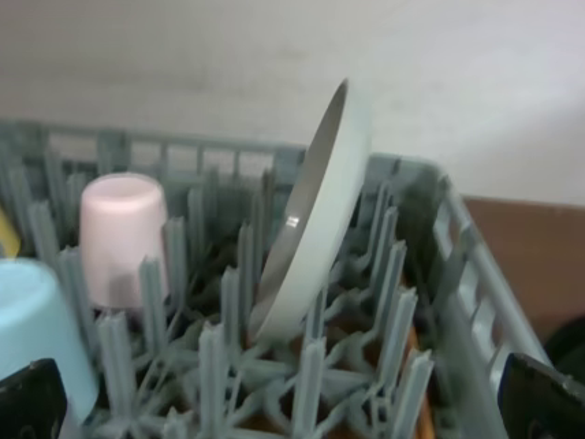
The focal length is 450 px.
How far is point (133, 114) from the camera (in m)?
0.591
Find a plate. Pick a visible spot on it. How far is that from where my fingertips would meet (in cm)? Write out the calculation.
Where the fingertips would meet: pixel (281, 381), depth ~ 9.5 cm
Plate: pixel (317, 211), depth ~ 21.7 cm
Forward = object depth - fingertip depth = 21.7 - 9.5 = 12.2 cm
Right of the fingertips ~ 1.7 cm
Down from the fingertips ~ -4.0 cm
Distance = sqrt(forward**2 + right**2 + down**2) = sqrt(12.2**2 + 1.7**2 + (-4.0)**2) = 13.0 cm
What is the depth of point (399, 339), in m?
0.280
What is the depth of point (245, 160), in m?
0.460
